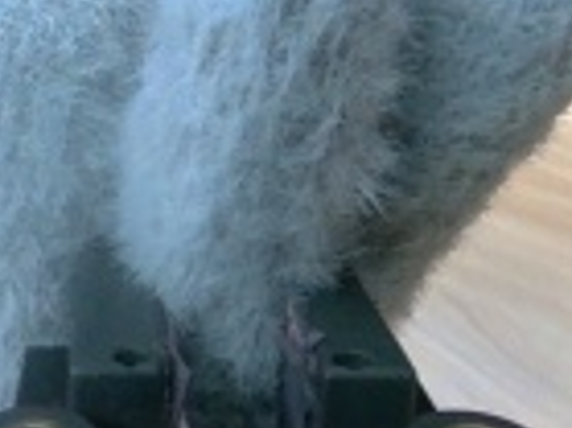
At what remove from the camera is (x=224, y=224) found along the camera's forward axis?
0.290ft

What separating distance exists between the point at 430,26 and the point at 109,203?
41mm

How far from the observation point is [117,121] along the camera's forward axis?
4.10 inches

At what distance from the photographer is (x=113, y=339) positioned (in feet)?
0.26

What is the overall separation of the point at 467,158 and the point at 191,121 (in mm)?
31

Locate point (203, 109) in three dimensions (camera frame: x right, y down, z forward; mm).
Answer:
(-8, -10, 85)

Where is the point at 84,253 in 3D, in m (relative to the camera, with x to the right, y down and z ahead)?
(-0.025, 0.005, 0.108)

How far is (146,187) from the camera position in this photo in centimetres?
9.7

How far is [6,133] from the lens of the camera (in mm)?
100

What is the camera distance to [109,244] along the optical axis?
108mm

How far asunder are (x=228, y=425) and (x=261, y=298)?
14mm

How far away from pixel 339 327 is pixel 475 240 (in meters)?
0.24

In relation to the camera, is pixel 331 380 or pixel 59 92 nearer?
pixel 331 380

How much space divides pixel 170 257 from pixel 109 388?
20mm

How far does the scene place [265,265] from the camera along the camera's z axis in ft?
0.30

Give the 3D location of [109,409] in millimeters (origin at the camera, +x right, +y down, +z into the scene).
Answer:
(-15, 17, 74)

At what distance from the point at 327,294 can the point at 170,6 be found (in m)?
0.03

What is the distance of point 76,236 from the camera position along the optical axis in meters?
0.11

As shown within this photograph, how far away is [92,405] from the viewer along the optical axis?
73 millimetres
